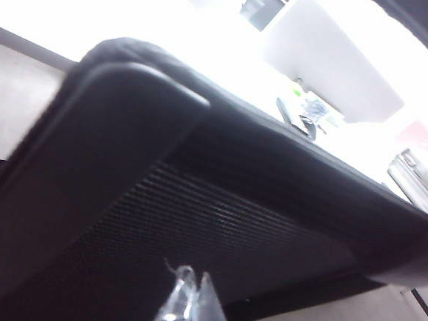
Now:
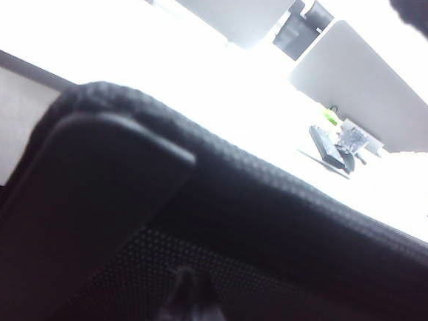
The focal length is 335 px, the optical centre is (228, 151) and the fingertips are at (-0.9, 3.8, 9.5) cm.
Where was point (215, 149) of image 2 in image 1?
[223, 96]
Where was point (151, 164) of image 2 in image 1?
[169, 106]
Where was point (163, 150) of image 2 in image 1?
[182, 94]
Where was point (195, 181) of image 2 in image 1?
[206, 123]
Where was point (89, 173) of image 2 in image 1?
[117, 112]
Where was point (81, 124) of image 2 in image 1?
[114, 71]
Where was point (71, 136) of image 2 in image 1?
[104, 80]
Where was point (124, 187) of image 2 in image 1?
[144, 125]
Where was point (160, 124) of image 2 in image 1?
[179, 73]
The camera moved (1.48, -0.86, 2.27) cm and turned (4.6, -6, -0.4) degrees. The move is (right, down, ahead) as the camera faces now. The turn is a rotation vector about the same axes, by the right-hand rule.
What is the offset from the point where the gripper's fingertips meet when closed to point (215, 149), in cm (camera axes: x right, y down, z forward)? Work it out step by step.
Same point in image 1: (223, 96)
Lens distortion: small
Without the rotation = (223, 96) rotated by (-4.6, 6, 0.4) degrees = (258, 123)
Disparity in x = 258 - 215 = 43 px
Pixels from centre = 258 - 228 = 30 px
Depth = (focal length * move right - pixels from centre * move ahead) / disparity = (335 * 1.48 - 30 * 2.27) / 43 = (495.8 - 68.1) / 43 = 427.7 / 43 = 9.9 cm
Right of the camera = (x - centre x) * depth / focal length = (215 - 228) * 9.9 / 335 = -0.4 cm
Down from the camera = (y - centre y) * depth / focal length = (149 - 151) * 9.9 / 335 = -0.1 cm
Offset = (right, down, depth) - fingertips = (-0.4, -0.1, 9.9) - (-0.9, 3.8, 9.5) = (0.5, -3.9, 0.4) cm
Between the fingers? no
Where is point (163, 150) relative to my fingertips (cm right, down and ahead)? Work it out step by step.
Same point in image 1: (182, 94)
Lens distortion: small
Without the rotation = (182, 94) rotated by (-4.6, 6, 0.4) degrees = (218, 122)
Disparity in x = 218 - 163 = 55 px
Pixels from centre = 218 - 228 = -10 px
Depth = (focal length * move right - pixels from centre * move ahead) / disparity = (335 * 1.48 - (-10) * 2.27) / 55 = (495.8 - (-22.7)) / 55 = 518.5 / 55 = 9.4 cm
Right of the camera = (x - centre x) * depth / focal length = (163 - 228) * 9.4 / 335 = -1.8 cm
Down from the camera = (y - centre y) * depth / focal length = (150 - 151) * 9.4 / 335 = 0.0 cm
Offset = (right, down, depth) - fingertips = (-1.8, 0.0, 9.4) - (-0.9, 3.8, 9.5) = (-0.9, -3.8, -0.1) cm
Between the fingers? no
